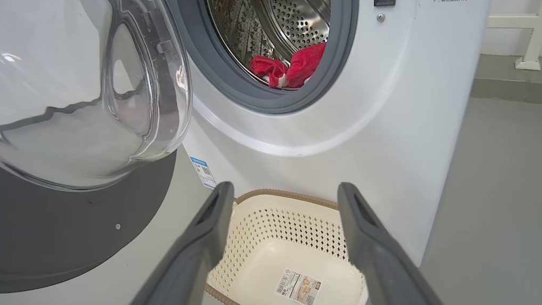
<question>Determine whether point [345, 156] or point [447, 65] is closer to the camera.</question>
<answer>Point [447, 65].</answer>
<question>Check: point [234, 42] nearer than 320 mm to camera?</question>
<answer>Nope.</answer>
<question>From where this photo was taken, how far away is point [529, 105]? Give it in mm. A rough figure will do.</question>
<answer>758 mm.</answer>
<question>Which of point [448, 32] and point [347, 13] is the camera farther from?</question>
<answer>Point [347, 13].</answer>
